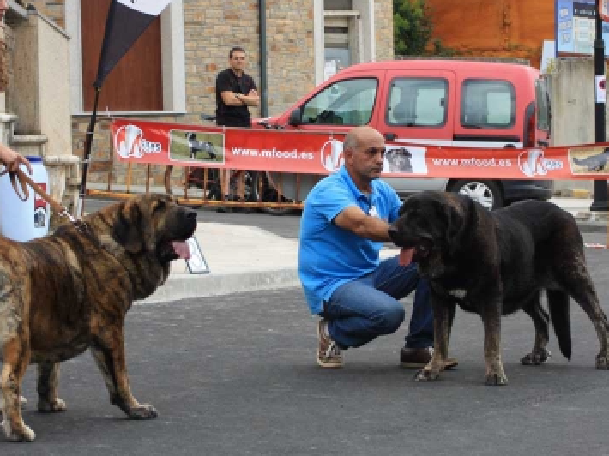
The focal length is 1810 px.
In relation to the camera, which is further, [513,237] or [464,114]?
[464,114]

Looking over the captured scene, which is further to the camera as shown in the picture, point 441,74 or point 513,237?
point 441,74

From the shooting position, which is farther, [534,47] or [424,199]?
[534,47]

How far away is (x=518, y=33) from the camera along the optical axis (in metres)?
41.1

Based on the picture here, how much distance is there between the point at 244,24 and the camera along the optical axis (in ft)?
96.5

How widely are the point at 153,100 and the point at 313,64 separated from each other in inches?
113

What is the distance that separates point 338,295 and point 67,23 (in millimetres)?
18811

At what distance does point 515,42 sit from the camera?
4119 cm

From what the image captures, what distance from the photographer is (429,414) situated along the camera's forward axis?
8865mm

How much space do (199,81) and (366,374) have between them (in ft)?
63.0

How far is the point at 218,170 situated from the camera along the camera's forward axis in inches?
964

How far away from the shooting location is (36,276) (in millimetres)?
8079

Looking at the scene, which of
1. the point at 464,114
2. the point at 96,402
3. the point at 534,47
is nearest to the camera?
the point at 96,402

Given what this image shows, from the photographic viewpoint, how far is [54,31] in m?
20.0

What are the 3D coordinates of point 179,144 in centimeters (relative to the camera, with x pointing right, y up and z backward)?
(-163, 108, -2362)

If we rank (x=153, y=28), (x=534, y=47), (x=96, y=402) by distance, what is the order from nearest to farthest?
1. (x=96, y=402)
2. (x=153, y=28)
3. (x=534, y=47)

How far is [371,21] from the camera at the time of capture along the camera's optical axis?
31.6 metres

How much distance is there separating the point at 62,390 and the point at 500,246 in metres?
2.48

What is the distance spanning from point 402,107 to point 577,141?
274 inches

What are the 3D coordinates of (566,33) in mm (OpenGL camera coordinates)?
(4458, 3307, -30729)

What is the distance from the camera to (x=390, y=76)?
75.2 feet

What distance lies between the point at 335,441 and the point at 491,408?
1.19m

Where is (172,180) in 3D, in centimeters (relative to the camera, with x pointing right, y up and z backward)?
(-193, 69, -2644)
